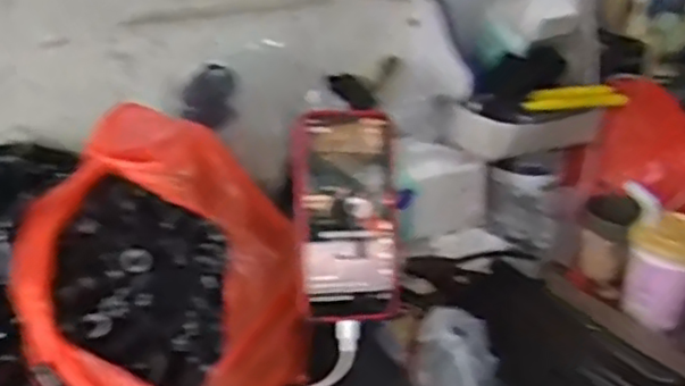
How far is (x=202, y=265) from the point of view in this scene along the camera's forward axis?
63.7 cm

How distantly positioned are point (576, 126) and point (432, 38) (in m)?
0.215

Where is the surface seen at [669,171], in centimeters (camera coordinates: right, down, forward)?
(40.3, -2.6, 93.7)

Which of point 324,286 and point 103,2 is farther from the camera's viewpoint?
point 103,2

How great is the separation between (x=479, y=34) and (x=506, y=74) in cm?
6.6

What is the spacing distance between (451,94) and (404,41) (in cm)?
10.4

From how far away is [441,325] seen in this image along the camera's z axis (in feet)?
2.096

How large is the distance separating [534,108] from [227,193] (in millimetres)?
481

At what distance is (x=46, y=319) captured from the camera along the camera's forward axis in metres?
0.568

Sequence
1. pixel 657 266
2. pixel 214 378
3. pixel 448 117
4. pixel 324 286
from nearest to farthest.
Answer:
pixel 214 378
pixel 324 286
pixel 657 266
pixel 448 117

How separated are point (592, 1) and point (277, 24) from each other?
16.89 inches

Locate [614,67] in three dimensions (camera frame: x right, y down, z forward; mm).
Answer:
(380, -175, 1069)

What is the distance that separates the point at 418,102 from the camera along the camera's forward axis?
3.088 ft

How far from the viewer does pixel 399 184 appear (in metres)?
0.812

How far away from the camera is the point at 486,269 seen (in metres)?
0.845

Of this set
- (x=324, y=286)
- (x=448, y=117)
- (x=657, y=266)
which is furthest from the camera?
(x=448, y=117)

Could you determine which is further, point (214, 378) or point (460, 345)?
point (460, 345)

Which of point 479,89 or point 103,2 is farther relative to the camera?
point 479,89

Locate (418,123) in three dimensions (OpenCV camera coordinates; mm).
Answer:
(96, -88, 965)

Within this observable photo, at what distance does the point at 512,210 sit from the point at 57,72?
1.723 feet

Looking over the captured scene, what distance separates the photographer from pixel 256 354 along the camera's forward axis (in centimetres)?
56.4

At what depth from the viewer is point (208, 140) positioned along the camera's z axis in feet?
2.060

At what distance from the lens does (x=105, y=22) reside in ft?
2.739
